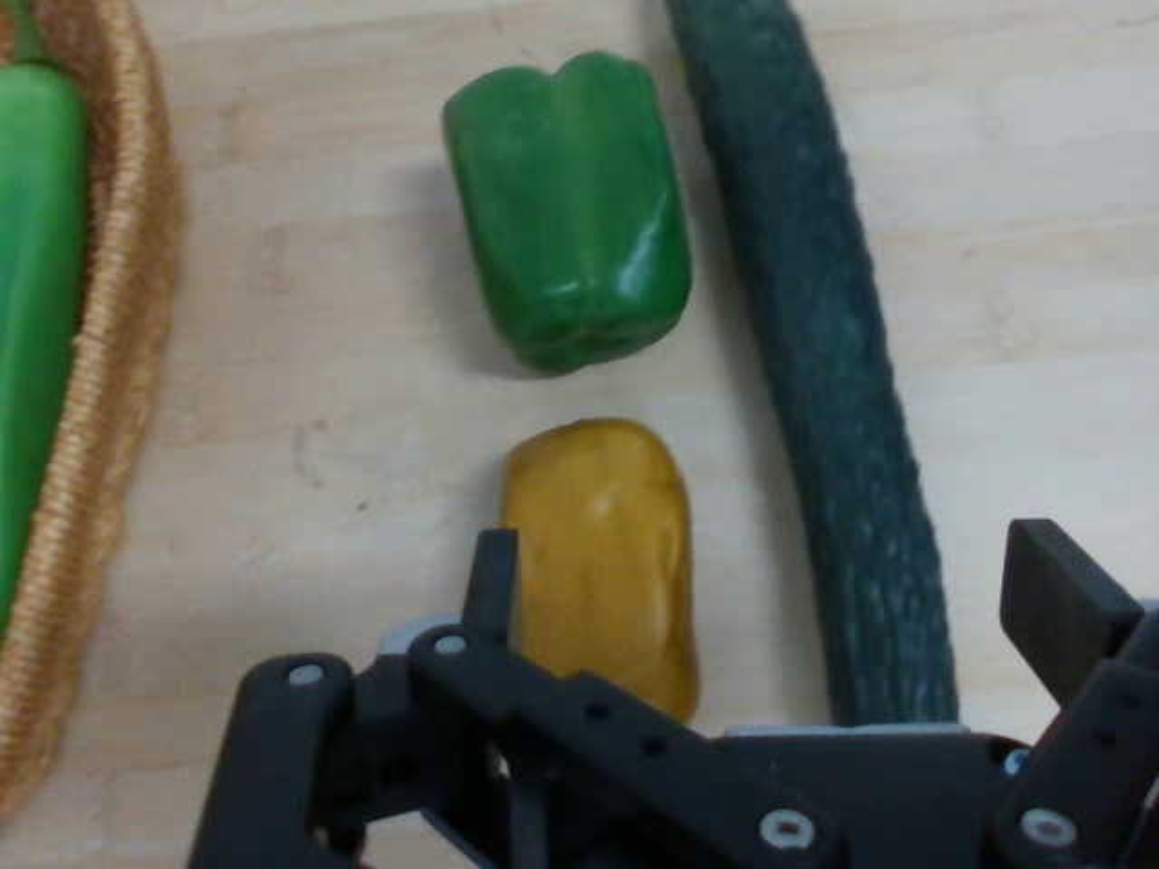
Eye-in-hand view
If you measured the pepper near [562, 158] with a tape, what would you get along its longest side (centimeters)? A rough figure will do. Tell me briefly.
8 centimetres end to end.
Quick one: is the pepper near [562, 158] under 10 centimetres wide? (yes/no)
Yes.
